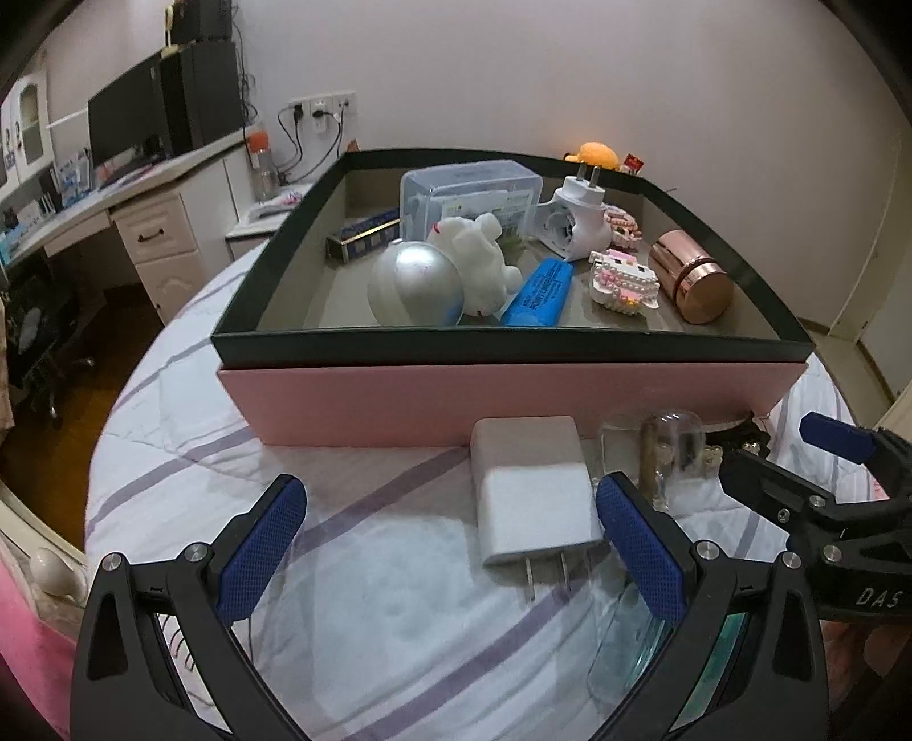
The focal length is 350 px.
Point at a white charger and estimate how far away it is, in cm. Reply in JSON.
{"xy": [529, 496], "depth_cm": 10.5}
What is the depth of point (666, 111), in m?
0.850
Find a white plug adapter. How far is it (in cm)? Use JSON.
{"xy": [576, 223], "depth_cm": 20.9}
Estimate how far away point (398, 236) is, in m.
0.237
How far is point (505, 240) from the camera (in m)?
0.217
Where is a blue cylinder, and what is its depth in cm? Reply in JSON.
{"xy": [539, 293], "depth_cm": 17.8}
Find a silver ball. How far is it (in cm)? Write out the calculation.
Location: (412, 281)
Edges: (367, 284), (461, 284)
Size in pixels = 461 - 367 = 94 px
Physical size ≈ 4.1 cm
Depth = focal length · physical size / size in pixels = 350 · 4.1 / 94 = 15.3 cm
